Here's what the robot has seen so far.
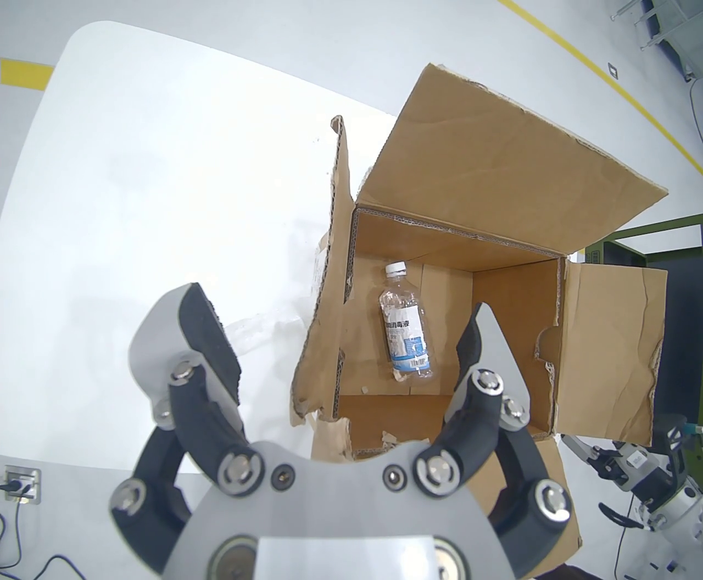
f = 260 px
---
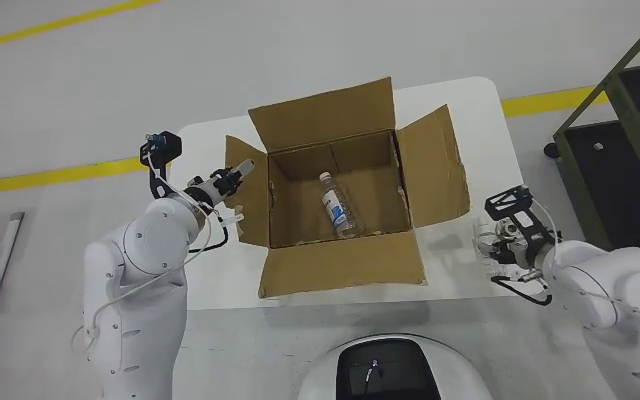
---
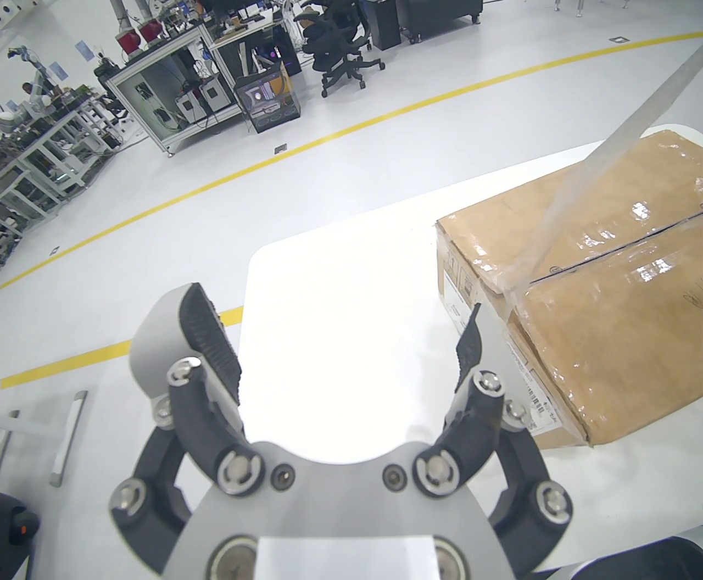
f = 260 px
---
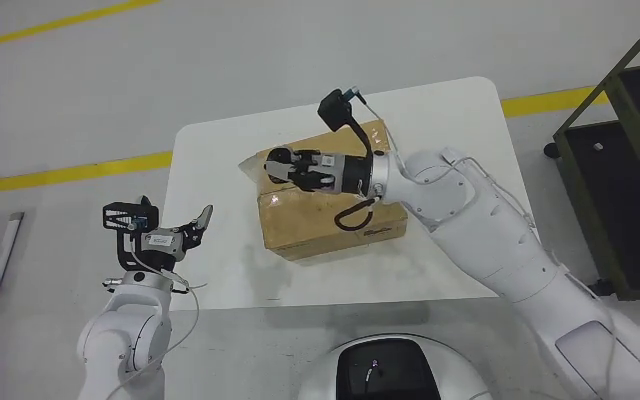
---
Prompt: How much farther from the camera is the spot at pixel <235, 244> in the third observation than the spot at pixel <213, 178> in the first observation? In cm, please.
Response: 132.0 cm

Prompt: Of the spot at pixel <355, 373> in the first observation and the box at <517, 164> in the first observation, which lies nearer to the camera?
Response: the box at <517, 164> in the first observation

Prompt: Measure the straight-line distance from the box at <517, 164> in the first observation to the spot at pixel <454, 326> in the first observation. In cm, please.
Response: about 31.7 cm

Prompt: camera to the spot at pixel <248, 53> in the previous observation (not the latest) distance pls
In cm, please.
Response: about 233.1 cm

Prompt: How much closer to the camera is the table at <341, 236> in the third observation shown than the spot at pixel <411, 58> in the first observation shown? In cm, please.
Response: 64.7 cm

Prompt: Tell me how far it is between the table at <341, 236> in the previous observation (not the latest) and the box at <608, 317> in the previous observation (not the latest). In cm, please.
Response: about 45.8 cm

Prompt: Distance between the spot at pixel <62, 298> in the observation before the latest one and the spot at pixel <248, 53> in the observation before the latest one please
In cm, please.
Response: about 269.1 cm

